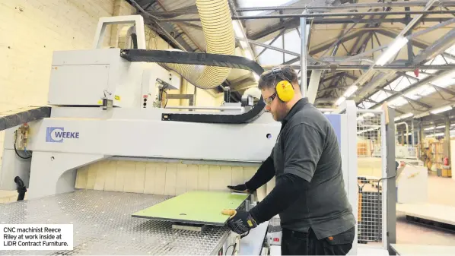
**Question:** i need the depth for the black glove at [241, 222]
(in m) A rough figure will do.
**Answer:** 1.38 m

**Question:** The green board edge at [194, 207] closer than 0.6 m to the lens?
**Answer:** No

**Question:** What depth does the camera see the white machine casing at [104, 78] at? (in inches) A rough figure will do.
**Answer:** 81 in

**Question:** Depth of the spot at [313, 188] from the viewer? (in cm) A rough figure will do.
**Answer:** 156 cm

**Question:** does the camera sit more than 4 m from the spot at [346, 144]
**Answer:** No

